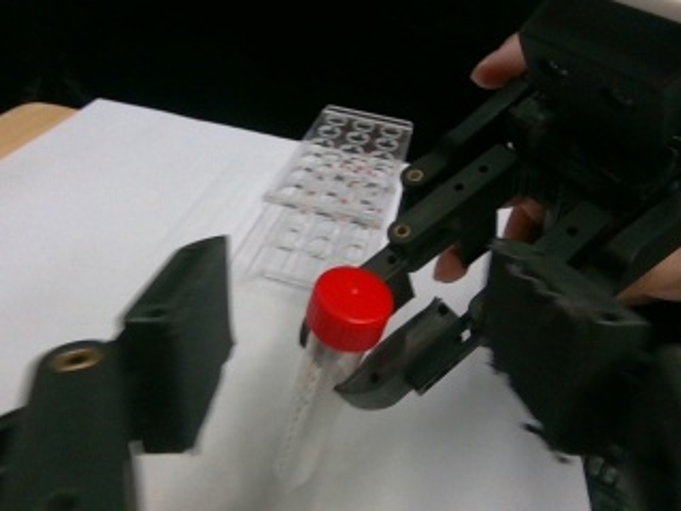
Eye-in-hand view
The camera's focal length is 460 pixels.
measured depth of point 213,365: 3.5 in
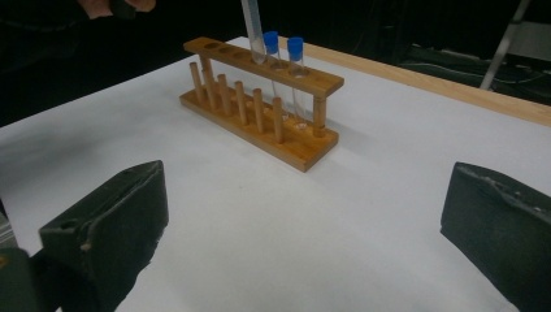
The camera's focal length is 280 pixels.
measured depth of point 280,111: 11.9 in
